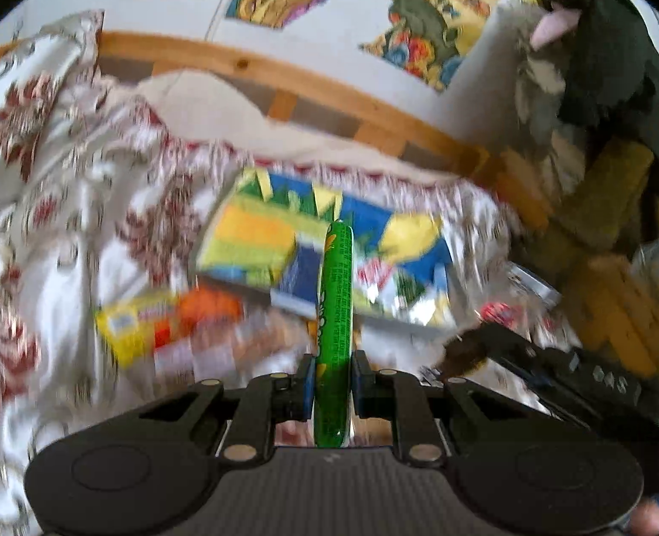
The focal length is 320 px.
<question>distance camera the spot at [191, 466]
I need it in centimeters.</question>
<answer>4.9 cm.</answer>
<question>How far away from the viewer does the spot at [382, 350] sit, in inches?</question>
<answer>13.4 in.</answer>
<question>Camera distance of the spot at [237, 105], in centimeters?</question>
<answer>51.2 cm.</answer>
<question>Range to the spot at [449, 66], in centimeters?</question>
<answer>60.2 cm.</answer>
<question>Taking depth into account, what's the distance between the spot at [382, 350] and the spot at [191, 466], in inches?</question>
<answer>12.2 in.</answer>
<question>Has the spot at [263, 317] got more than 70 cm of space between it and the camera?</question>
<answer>No.</answer>
